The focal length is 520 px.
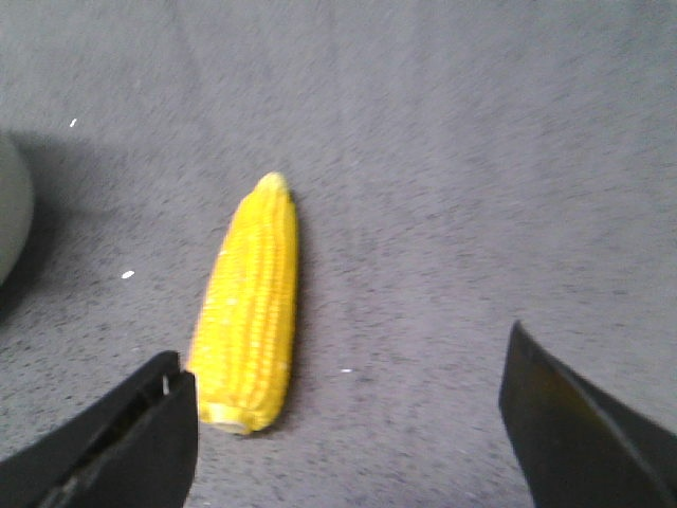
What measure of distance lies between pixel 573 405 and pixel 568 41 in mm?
526

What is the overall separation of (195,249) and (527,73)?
0.343 m

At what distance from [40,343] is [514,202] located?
32.7 centimetres

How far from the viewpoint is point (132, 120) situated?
1.525 feet

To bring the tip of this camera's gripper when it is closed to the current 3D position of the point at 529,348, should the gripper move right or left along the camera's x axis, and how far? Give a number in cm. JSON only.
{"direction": "right", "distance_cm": 3.7}

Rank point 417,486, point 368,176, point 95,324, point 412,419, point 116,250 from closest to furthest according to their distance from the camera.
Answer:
point 417,486 → point 412,419 → point 95,324 → point 116,250 → point 368,176

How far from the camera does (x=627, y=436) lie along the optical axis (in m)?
0.076

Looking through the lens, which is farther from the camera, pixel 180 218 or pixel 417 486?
pixel 180 218

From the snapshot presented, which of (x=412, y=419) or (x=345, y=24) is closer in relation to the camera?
(x=412, y=419)

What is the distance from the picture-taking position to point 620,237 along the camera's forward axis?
1.160 feet

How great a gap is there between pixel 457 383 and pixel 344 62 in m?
0.344

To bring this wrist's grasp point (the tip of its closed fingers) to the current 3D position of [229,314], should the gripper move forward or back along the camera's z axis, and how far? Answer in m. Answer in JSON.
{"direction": "forward", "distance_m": 0.152}

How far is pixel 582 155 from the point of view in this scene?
410mm

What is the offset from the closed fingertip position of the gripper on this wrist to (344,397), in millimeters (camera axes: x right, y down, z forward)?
(2, 54, 171)

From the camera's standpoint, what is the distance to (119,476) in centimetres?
8.2

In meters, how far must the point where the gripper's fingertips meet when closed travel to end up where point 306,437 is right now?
0.174

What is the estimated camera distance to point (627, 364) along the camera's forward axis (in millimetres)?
294

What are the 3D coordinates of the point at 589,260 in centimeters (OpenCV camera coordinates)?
(16.6, 1.2, 34.2)

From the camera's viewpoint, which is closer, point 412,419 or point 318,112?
point 412,419

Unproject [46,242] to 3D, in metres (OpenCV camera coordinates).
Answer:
(-0.205, 0.001, 0.373)

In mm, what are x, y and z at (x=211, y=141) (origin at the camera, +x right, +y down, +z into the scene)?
(-105, -85, 441)

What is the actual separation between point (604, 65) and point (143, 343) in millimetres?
465

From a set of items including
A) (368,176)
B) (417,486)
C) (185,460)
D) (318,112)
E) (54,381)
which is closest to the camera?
(185,460)

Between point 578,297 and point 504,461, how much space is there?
0.117 meters

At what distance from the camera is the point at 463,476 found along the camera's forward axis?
0.259m

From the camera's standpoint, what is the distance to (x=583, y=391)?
89 mm

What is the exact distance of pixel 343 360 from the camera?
11.90 inches
